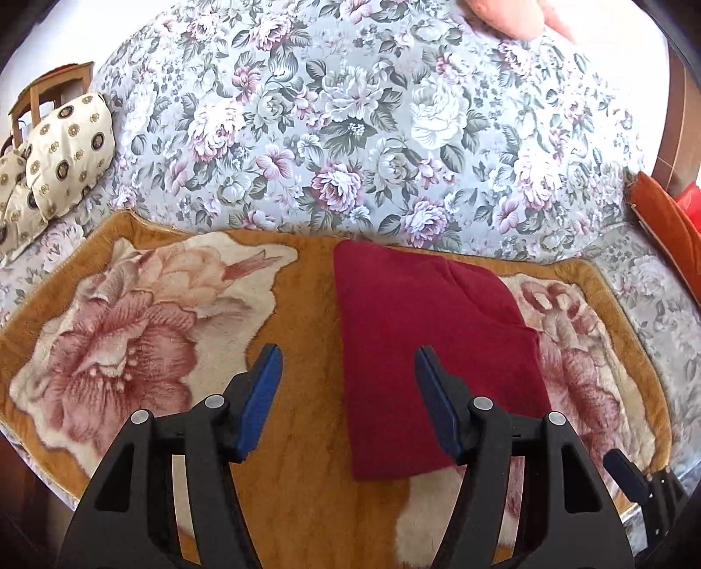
Seen from the camera, the grey floral bedspread located at (373, 122) lies at a depth of 0.38m.
The dark red garment located at (406, 321) sits 0.24m from the camera.
The photo places the spot at pixel (481, 121) at a depth of 0.37m.
Comparing how far the spot at pixel (260, 135) and the spot at pixel (288, 351) are from the camera, the farther is the spot at pixel (260, 135).
Between the grey floral bedspread located at (373, 122) and the dark red garment located at (406, 321), the distance is 0.33m.
Taking depth into account, the spot at pixel (513, 263) and the spot at pixel (260, 135) are 0.51m apart.
A string stretched from the spot at pixel (175, 183) to the spot at pixel (429, 220) would measure 0.46m.
